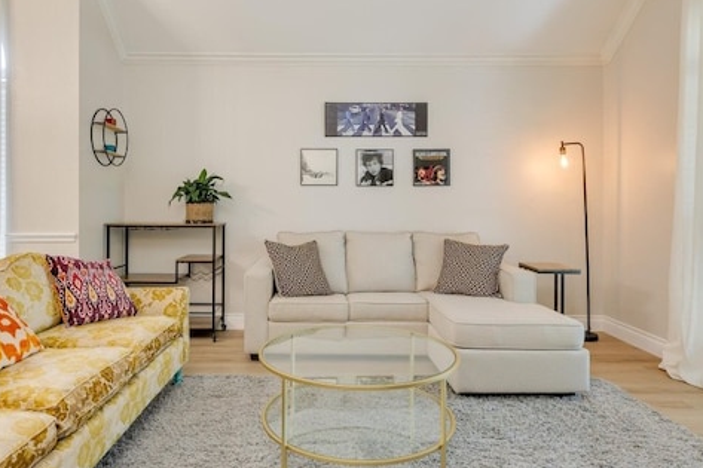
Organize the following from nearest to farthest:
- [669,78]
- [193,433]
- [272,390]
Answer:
[193,433] → [272,390] → [669,78]

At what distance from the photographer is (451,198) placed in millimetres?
4250

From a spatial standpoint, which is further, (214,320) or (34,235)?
(214,320)

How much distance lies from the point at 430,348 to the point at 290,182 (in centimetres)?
226

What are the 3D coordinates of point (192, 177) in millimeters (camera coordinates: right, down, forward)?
(-1461, -518, 4039)

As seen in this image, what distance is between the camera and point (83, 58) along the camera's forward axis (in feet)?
10.5

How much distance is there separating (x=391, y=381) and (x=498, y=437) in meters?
0.70

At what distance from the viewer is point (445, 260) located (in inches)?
145

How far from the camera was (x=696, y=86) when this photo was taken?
308 cm

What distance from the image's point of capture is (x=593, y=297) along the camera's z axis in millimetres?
4393

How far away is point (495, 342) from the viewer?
8.99 ft

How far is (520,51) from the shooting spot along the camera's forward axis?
415 cm

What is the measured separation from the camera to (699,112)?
10.00ft

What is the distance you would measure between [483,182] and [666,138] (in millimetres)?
1345

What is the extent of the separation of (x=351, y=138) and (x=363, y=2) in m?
1.13

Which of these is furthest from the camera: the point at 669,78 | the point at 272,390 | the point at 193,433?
the point at 669,78

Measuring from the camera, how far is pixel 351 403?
250 centimetres

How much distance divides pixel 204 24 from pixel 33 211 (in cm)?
202

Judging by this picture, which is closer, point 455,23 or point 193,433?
point 193,433

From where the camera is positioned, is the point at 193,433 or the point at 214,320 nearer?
the point at 193,433

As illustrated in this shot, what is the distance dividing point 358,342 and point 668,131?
2795mm

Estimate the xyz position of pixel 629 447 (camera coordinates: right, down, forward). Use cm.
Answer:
(124, 96, 222)

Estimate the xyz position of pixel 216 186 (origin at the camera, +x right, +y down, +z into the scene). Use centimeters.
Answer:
(-124, -44, 405)
